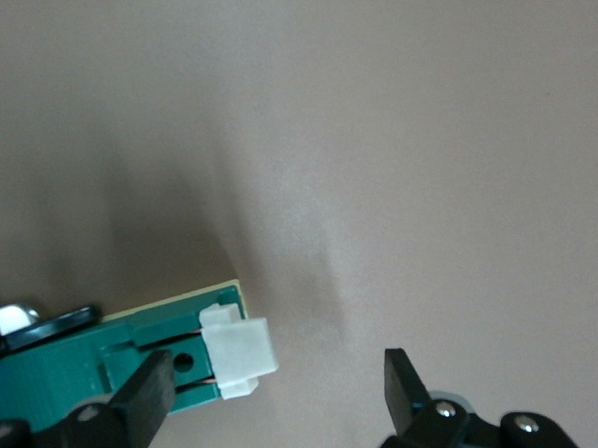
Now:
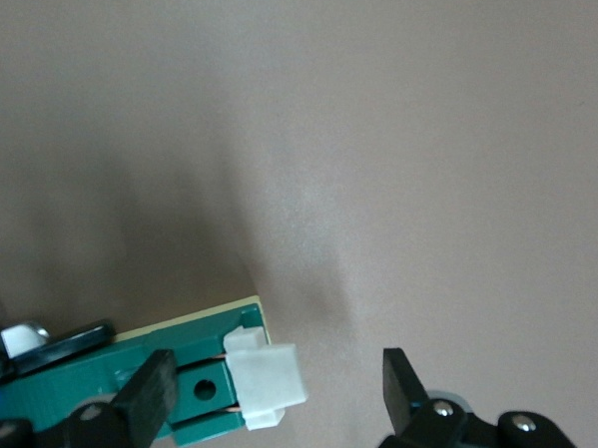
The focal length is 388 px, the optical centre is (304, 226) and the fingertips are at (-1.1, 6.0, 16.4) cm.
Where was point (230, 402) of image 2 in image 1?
[207, 374]
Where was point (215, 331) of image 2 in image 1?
[193, 309]
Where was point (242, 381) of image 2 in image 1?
[216, 353]
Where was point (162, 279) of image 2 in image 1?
[147, 265]
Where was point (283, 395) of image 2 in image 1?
[255, 365]
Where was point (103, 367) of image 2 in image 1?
[89, 344]
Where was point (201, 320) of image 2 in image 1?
[182, 301]
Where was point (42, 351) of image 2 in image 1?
[32, 330]
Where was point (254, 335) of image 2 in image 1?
[227, 310]
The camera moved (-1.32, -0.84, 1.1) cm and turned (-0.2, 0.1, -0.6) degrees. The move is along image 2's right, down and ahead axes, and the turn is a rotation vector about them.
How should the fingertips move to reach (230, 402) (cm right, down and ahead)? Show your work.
In image 1: (207, 374)
Lens distortion: small
Without the rotation = (207, 374) rotated by (0.2, -0.1, 0.6) degrees = (205, 371)
Parallax in y = 371 − 402 = -31 px
Pixels from centre = 371 − 226 = 145 px
Depth = (focal length × move down − pixels from centre × move ahead) ÷ parallax = (388 × (-0.84) − 145 × 1.1) ÷ (-31) = (-325.92 − 159.5) ÷ (-31) = -485.42 ÷ (-31) = 15.7 cm
Right of the camera = (x − centre x) × depth ÷ focal length = (230 − 304) × 15.7 ÷ 388 = -3.0 cm
Down from the camera = (y − centre y) × depth ÷ focal length = (402 − 226) × 15.7 ÷ 388 = 7.1 cm
Offset = (right, down, depth) − fingertips = (-3.0, 7.1, 15.7) − (-1.1, 6.0, 16.4) = (-1.9, 1.1, -0.7) cm
Would closing now pinch that exact spot? maybe
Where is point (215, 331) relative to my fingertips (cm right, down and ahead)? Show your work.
In image 1: (193, 309)
Lens distortion: small
Without the rotation = (193, 309) rotated by (0.2, -0.1, 0.6) degrees = (191, 306)
Parallax in y = 306 − 331 = -25 px
Pixels from centre = 306 − 226 = 80 px
Depth = (focal length × move down − pixels from centre × move ahead) ÷ parallax = (388 × (-0.84) − 80 × 1.1) ÷ (-25) = (-325.92 − 88) ÷ (-25) = -413.92 ÷ (-25) = 16.6 cm
Right of the camera = (x − centre x) × depth ÷ focal length = (215 − 304) × 16.6 ÷ 388 = -3.8 cm
Down from the camera = (y − centre y) × depth ÷ focal length = (331 − 226) × 16.6 ÷ 388 = 4.5 cm
Offset = (right, down, depth) − fingertips = (-3.8, 4.5, 16.6) − (-1.1, 6.0, 16.4) = (-2.7, -1.5, 0.2) cm
Would closing now pinch that exact spot? maybe
